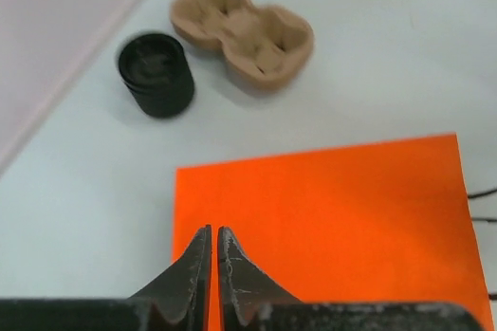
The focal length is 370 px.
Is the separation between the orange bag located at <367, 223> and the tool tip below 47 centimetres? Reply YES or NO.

YES.

